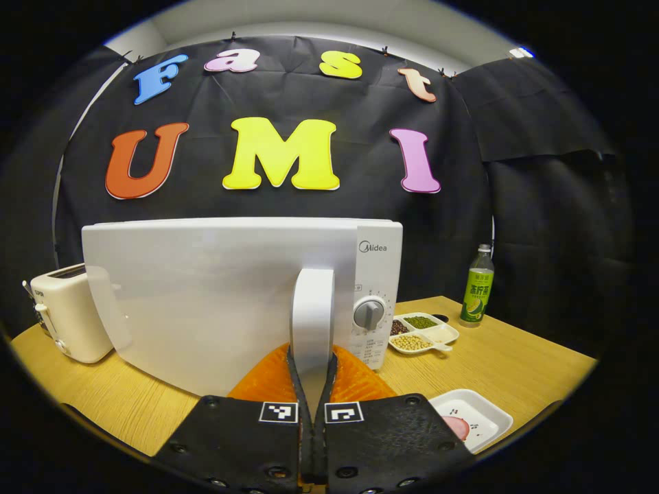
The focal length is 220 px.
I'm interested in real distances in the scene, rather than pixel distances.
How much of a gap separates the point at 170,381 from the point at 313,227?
10.05 inches

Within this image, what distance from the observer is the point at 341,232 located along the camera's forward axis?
0.136 metres

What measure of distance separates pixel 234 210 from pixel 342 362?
22.70 inches

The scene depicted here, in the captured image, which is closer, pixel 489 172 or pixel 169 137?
pixel 169 137

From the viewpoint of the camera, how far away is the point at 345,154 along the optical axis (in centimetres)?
65.0

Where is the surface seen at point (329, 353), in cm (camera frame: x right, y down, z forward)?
(0.1, 7.0, 11.3)

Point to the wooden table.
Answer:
(496,356)

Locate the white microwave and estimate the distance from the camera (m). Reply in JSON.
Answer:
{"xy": [376, 275], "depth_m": 0.237}

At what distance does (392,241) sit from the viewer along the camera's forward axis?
0.772ft

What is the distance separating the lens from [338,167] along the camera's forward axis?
25.37 inches

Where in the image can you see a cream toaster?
[68, 312]

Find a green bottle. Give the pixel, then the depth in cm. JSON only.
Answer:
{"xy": [478, 286], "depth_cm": 38.0}

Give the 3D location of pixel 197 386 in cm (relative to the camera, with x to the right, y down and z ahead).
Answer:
(-13.7, 16.8, 15.4)

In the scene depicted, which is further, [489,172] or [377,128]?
[489,172]

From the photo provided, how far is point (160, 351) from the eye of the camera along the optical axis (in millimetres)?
145

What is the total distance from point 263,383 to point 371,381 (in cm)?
5.2

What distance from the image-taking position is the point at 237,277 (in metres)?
0.136

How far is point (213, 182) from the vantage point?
1.819 ft

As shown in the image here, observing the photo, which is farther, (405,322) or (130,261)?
(405,322)

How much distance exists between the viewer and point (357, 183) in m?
0.655

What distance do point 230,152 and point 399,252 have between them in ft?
1.970

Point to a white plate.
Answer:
(472,425)
